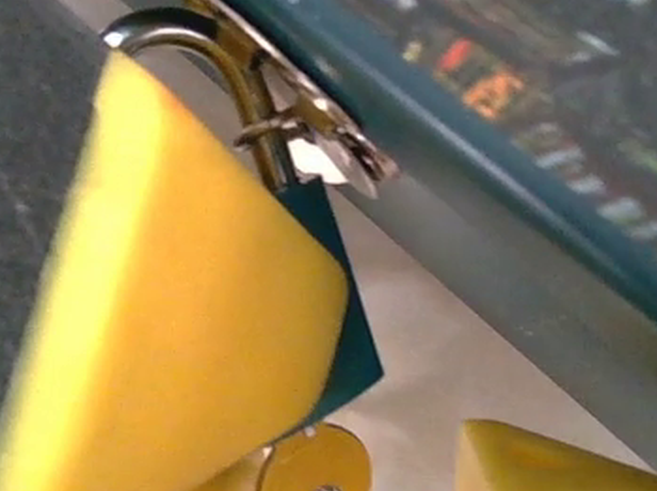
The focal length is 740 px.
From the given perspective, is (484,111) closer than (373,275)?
Yes

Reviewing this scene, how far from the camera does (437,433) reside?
13.2 cm

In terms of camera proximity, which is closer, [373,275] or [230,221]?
[230,221]

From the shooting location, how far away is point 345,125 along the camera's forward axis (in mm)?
63

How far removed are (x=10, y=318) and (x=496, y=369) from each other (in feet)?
0.339

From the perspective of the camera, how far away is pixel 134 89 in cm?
4.6

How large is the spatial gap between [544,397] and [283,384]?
78 millimetres

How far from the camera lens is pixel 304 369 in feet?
0.234

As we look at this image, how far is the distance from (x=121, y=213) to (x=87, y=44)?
0.011 metres

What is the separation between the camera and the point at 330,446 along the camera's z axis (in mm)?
90

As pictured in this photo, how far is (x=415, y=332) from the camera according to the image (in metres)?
0.134

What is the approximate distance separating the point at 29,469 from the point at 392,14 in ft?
0.122

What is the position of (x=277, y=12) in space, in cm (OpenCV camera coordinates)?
(-0.4, -1.8, 5.5)

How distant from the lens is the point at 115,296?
45mm

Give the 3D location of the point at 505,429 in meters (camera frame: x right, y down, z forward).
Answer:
(0.021, 0.021, 0.088)

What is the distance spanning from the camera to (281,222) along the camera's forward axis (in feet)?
0.199

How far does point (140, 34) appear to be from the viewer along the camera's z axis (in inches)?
2.92

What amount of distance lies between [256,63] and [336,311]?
2.5 cm

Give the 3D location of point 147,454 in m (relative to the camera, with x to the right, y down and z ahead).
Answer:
(-0.012, 0.014, 0.053)

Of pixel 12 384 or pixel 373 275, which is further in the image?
pixel 373 275
